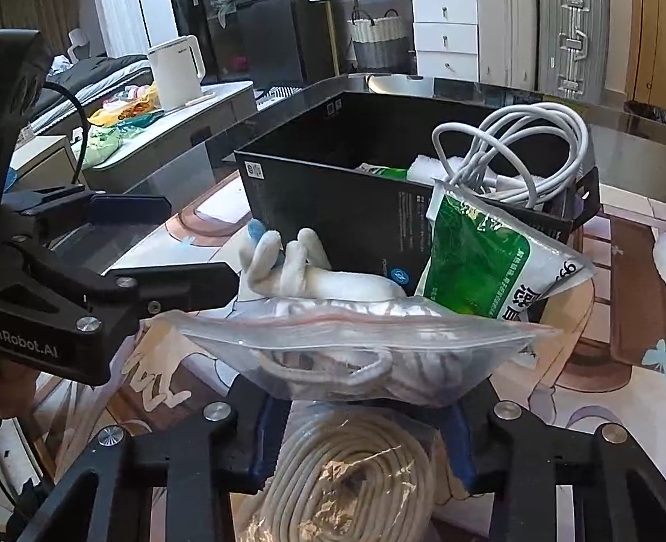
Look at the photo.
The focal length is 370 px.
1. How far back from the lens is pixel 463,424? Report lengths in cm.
7.4 cm
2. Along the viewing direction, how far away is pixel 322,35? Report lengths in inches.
80.0 in
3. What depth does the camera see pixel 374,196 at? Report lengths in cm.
16.1 cm
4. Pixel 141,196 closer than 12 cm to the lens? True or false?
false
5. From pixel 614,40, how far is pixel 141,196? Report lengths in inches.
94.3 in
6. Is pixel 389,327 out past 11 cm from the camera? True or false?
false
